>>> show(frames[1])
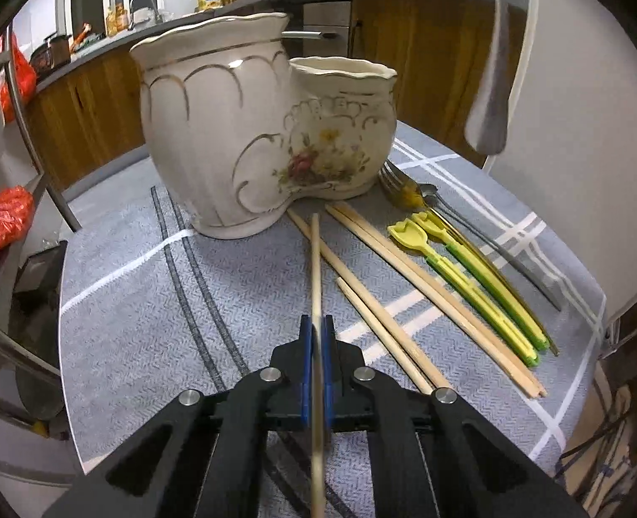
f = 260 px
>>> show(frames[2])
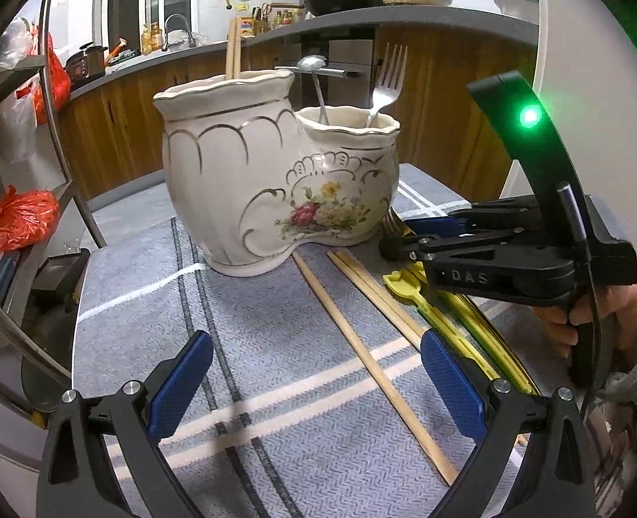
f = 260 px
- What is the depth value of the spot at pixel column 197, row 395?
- 12.0 cm
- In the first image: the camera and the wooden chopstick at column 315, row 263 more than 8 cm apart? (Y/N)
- Y
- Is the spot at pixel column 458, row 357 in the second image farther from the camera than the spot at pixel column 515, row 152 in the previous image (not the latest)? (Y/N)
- N
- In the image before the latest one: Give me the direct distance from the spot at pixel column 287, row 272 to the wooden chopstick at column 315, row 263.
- 1.7 cm
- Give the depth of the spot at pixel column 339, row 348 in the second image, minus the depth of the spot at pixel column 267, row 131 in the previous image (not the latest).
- 3.4 cm
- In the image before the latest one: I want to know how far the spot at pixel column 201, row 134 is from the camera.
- 9.9 cm
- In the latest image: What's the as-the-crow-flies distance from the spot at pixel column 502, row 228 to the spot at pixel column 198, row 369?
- 20.3 cm
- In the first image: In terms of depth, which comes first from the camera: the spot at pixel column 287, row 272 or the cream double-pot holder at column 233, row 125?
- The cream double-pot holder at column 233, row 125
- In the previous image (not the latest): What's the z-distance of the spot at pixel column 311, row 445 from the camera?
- 9.3 cm
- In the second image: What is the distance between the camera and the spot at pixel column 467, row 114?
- 36.4 cm
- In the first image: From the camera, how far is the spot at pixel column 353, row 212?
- 18.5 cm
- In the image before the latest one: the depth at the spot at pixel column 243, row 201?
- 13.9 cm
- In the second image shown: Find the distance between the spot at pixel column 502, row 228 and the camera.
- 15.0 cm
